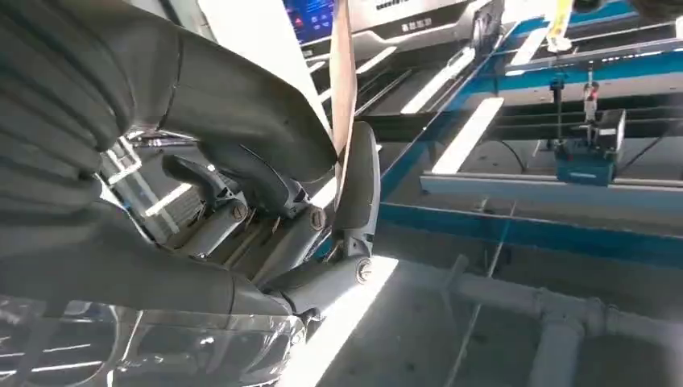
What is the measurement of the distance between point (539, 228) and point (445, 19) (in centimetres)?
470.3

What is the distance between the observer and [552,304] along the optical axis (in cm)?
178.8

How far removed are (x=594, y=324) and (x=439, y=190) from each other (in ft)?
4.257

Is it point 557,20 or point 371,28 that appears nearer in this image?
point 557,20

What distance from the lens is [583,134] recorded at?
72.98 inches

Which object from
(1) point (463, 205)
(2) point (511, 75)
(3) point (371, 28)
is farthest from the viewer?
(3) point (371, 28)

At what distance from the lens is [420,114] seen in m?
3.528

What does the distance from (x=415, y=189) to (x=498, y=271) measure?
94.4 cm

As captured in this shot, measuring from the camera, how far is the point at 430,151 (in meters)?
3.346

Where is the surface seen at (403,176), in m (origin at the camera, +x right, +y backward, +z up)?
(0.526, -3.017, 0.172)

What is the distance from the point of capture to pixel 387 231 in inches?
101.90

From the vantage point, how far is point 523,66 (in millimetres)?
3603

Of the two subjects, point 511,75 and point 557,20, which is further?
point 511,75

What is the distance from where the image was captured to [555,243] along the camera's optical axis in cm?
200.7

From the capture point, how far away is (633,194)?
6.071 feet

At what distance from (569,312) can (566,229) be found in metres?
0.463

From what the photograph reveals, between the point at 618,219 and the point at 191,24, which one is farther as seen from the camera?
the point at 191,24

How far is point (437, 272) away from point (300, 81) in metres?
2.247

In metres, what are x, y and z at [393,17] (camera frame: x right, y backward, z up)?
(0.903, -6.119, 3.160)

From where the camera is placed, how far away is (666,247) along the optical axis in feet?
5.349

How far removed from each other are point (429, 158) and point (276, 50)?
1.740m

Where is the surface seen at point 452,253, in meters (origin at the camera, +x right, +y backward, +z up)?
(0.727, -2.300, -0.380)

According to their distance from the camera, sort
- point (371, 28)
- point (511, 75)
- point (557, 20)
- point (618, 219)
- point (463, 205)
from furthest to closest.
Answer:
point (371, 28) > point (511, 75) > point (463, 205) > point (618, 219) > point (557, 20)
